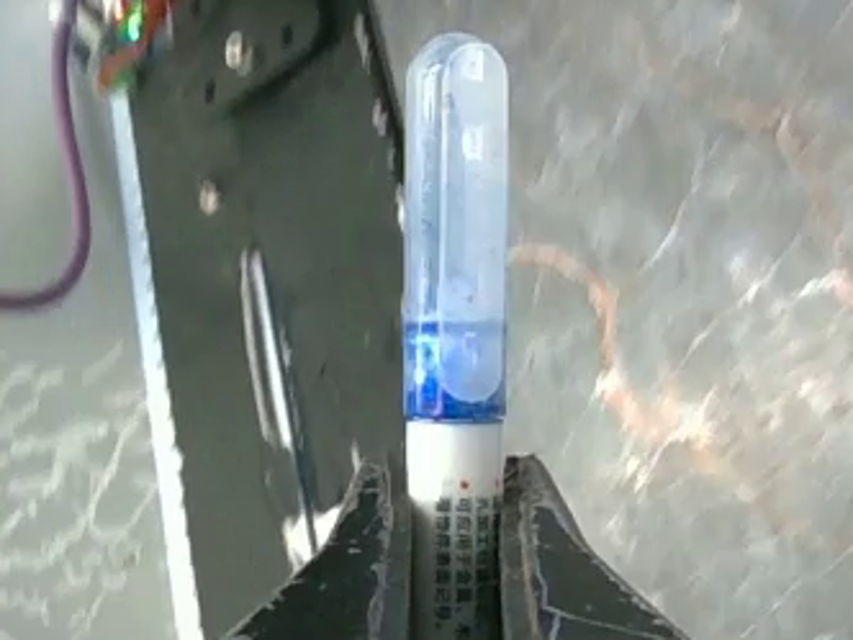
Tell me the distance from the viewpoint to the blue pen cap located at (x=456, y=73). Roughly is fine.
Around 5 inches
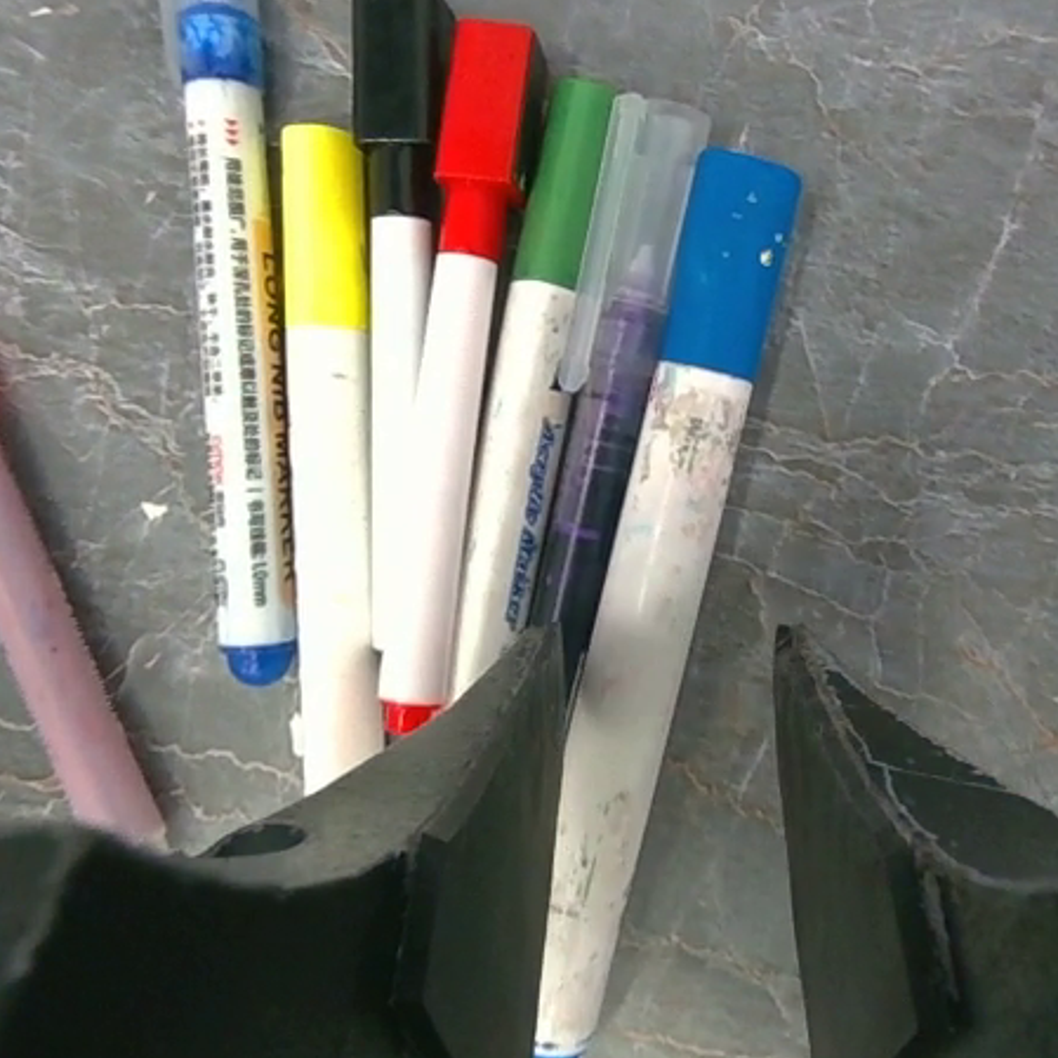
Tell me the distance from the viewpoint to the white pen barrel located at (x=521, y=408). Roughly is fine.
Around 6 inches
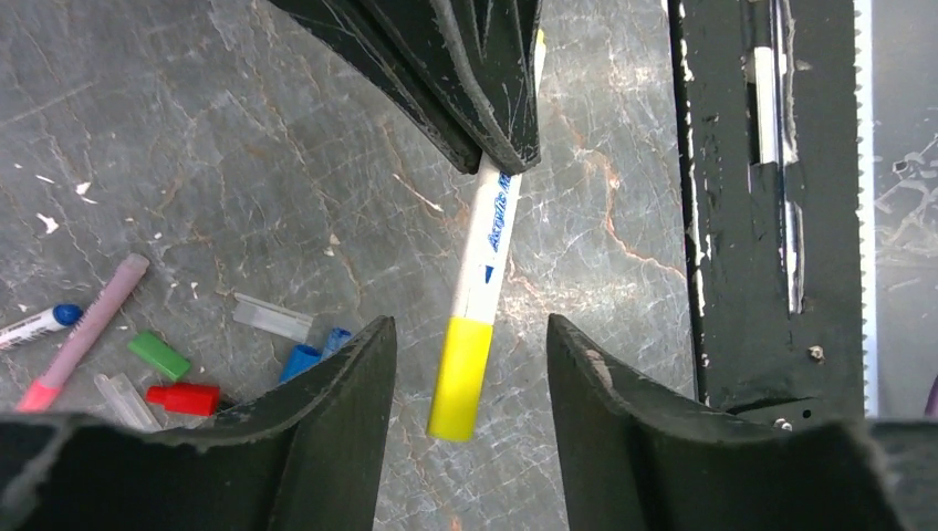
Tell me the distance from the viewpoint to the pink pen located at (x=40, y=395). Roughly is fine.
Around 10 inches
